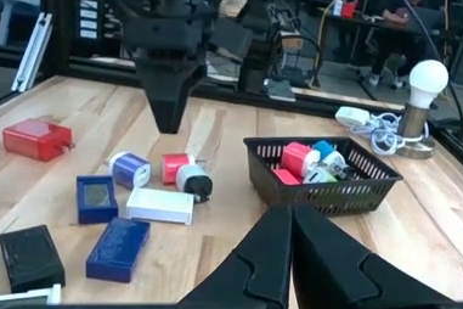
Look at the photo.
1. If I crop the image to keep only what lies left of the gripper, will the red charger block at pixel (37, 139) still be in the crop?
yes
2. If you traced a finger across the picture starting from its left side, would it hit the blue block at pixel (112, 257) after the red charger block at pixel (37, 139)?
yes
